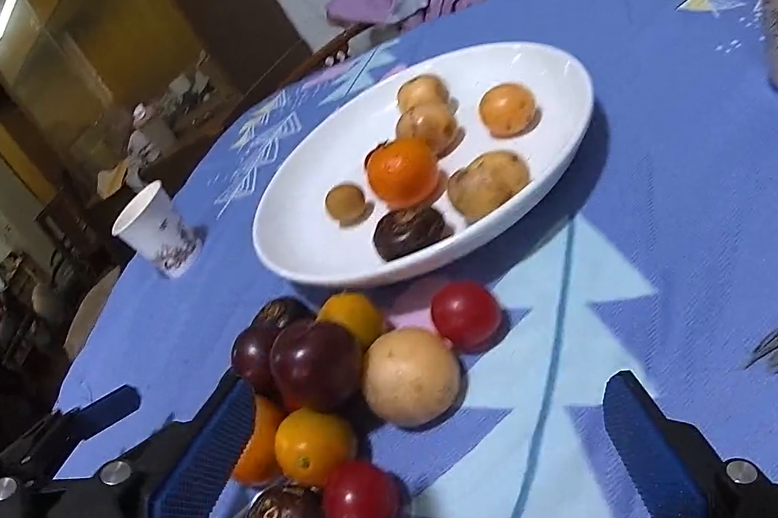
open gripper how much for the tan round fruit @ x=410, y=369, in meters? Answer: 0.041 m
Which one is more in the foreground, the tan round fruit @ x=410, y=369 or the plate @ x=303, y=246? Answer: the tan round fruit
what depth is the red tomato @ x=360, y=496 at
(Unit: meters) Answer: 0.155 m
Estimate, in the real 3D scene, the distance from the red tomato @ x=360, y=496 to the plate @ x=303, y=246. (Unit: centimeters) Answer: 19.5 cm
